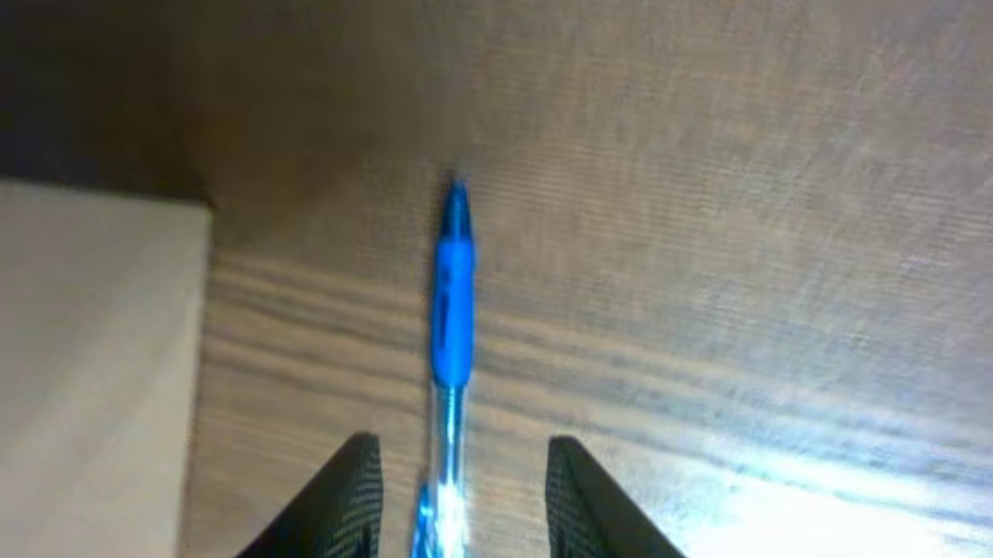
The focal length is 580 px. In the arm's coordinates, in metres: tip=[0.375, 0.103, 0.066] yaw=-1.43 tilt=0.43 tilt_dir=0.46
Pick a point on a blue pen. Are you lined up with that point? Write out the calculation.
Blue pen: at (455, 305)
Where the gripper would land: (503, 362)
Gap right in the picture ≈ -0.013 m
Gap up in the picture ≈ 0.017 m
Picture right, in the arm's axes = (cos(yaw), sin(yaw)) = (cos(-1.43), sin(-1.43)) = (0.140, -0.990)
Picture up, in the arm's axes = (-sin(yaw), cos(yaw)) = (0.990, 0.140)
Move = gap right × picture right + gap up × picture up = -0.013 × (0.140, -0.990) + 0.017 × (0.990, 0.140) = (0.015, 0.015) m
Goal = tip + move = (0.375, 0.103) + (0.015, 0.015) = (0.390, 0.118) m
Length of the move = √(0.015² + 0.015²) = 0.021 m
Lined up (within 0.02 m)? 0.021 ≥ 0.02, so no
